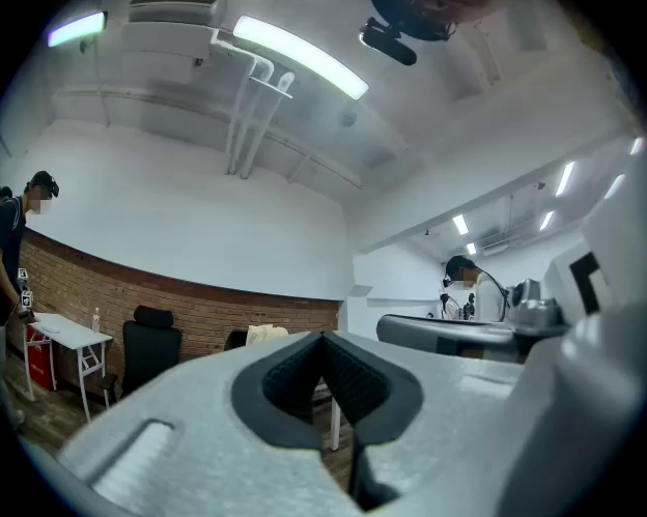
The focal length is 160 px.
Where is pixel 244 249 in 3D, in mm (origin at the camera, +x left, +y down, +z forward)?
(841, -99, 1554)

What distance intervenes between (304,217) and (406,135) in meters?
1.779

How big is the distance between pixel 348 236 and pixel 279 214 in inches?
45.33

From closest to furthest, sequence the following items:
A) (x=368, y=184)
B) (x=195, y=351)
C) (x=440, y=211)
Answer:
(x=195, y=351), (x=440, y=211), (x=368, y=184)

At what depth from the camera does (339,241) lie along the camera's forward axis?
95.03 inches

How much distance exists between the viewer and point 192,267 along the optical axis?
1.207m

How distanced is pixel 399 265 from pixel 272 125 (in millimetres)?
3443

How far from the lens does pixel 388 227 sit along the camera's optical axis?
1951 millimetres

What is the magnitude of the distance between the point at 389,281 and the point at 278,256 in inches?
86.06

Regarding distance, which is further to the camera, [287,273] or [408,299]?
[408,299]

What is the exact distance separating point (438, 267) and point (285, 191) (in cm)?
605.1

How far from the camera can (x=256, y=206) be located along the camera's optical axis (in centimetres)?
175.7

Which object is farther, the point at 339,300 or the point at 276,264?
the point at 339,300

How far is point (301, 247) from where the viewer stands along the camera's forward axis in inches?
78.05

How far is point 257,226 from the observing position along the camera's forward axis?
1.703 meters

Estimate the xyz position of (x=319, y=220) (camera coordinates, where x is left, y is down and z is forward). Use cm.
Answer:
(5.4, -57.7, 230.3)

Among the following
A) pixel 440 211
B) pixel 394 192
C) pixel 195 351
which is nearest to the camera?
pixel 195 351

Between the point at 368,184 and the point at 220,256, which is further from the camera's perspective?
the point at 368,184

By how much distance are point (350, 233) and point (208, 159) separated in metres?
2.265

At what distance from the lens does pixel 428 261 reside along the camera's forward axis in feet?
15.347

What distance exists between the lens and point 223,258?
1406mm

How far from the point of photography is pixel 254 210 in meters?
1.729

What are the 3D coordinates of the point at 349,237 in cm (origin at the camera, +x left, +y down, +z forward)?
(-42.3, -33.3, 247.0)
